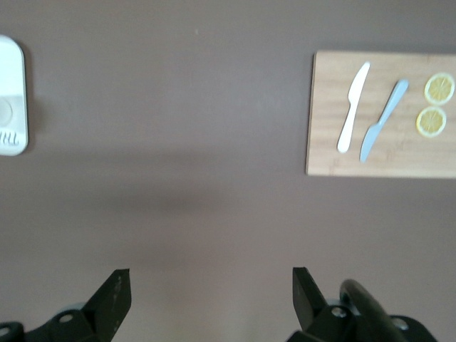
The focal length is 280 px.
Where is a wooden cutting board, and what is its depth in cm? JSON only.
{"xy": [401, 152], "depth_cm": 56.0}
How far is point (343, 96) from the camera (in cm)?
53.8
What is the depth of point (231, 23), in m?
0.523
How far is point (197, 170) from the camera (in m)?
0.569
